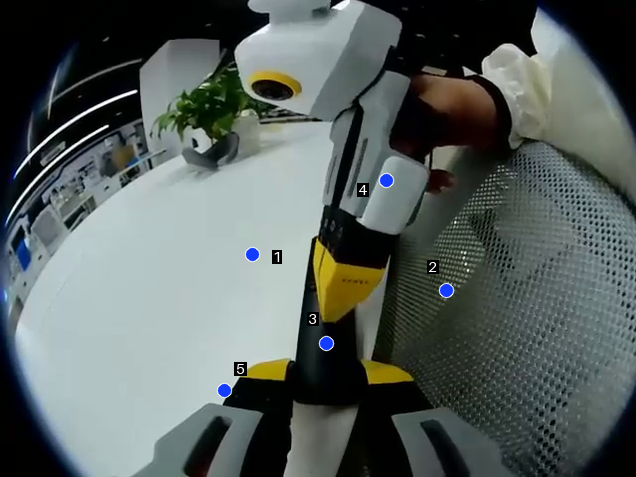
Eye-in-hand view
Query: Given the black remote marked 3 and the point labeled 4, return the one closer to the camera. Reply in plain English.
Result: Of the black remote marked 3 and the point labeled 4, the camera is closer to the point labeled 4.
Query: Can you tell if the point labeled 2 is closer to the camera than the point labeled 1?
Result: Yep.
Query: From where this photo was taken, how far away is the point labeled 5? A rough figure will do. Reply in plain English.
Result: The point labeled 5 appears at a camera distance of 11 cm.
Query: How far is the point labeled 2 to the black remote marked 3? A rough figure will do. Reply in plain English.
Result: A string stretched from the point labeled 2 to the black remote marked 3 would measure 9 cm.
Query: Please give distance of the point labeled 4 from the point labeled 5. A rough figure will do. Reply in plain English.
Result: Straight-line distance, the point labeled 4 to the point labeled 5: 16 cm.
